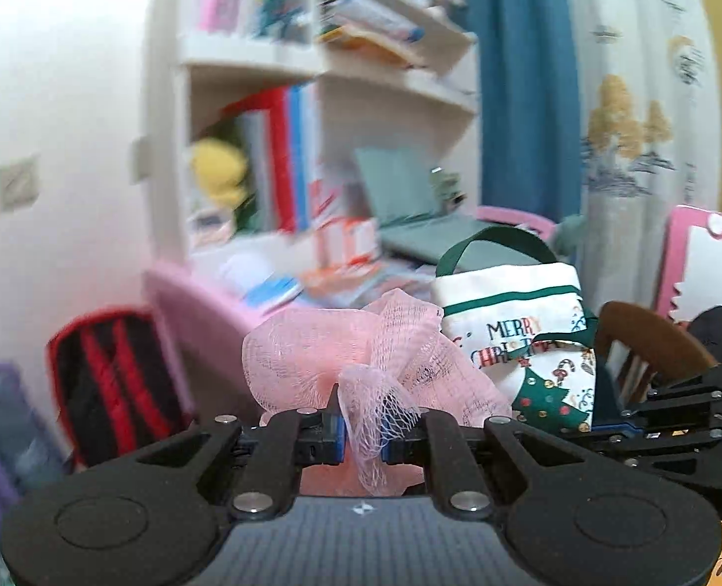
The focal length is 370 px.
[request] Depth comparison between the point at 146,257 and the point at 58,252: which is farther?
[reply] The point at 146,257.
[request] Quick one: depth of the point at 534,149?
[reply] 1.147 m.
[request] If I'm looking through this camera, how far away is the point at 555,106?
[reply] 1.027 m.
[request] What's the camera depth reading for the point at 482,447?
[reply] 0.086 m.
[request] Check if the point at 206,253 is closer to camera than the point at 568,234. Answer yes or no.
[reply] Yes.
